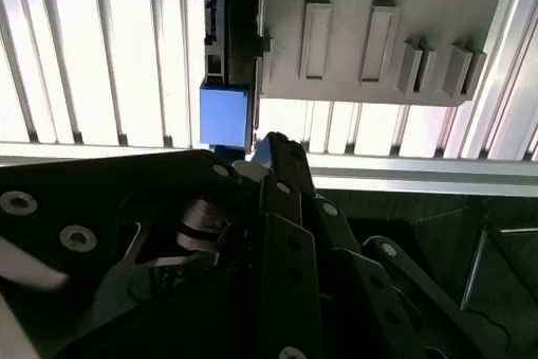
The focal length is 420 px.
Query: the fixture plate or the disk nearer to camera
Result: the disk
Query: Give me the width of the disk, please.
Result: 2.0 centimetres
